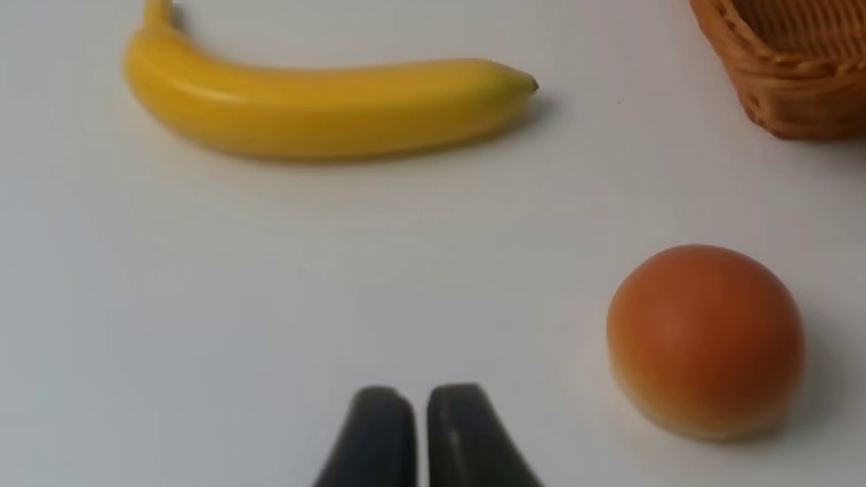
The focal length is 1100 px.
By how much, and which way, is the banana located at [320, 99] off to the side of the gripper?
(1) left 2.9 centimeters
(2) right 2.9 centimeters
1
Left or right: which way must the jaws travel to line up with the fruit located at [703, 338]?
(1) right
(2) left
1
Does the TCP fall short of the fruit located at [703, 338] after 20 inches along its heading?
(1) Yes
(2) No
2
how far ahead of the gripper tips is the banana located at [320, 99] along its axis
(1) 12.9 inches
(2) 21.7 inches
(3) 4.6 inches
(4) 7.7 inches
1
